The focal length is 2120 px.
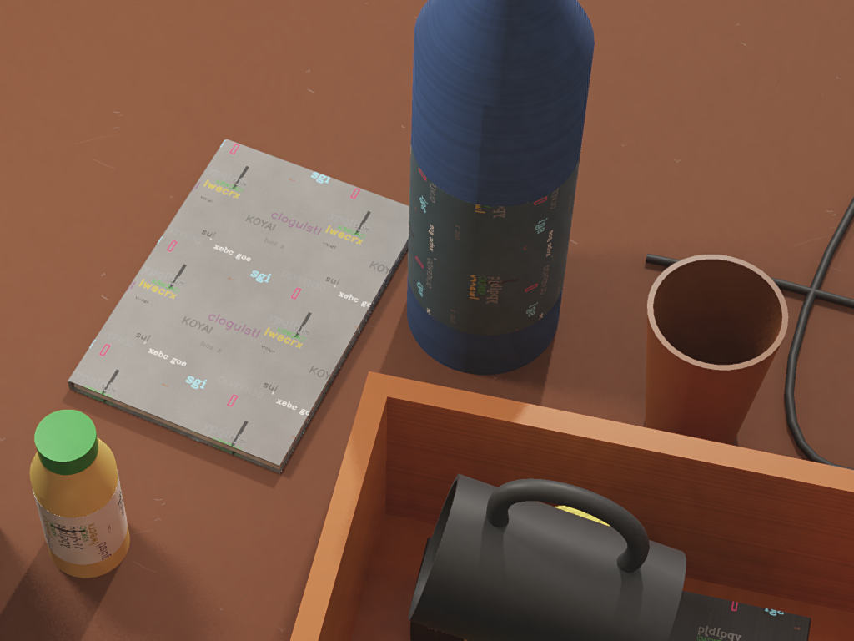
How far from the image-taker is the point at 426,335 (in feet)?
3.912

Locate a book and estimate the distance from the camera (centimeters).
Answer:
(247, 305), 121.1 centimeters

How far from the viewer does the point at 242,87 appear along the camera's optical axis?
1.316 metres

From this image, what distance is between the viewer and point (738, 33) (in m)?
1.351

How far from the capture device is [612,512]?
3.073 feet

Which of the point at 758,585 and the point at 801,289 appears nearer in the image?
the point at 758,585

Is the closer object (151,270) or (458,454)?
(458,454)

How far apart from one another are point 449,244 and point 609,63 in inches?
10.88

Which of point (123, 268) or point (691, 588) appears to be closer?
point (691, 588)

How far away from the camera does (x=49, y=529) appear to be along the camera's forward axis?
3.570 feet

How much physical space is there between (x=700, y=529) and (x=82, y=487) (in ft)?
1.024

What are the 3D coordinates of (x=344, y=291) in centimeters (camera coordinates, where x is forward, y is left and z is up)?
(121.8, 4.8, 1.6)

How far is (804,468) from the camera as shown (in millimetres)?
1029

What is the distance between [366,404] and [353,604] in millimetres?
109

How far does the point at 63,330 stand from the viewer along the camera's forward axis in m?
1.210

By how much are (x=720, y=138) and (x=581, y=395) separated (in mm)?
210

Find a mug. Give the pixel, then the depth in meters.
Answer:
[544, 567], 0.955 meters

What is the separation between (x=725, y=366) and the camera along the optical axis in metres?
1.073

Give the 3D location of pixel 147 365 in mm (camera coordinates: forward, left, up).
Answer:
(1186, 156, -25)
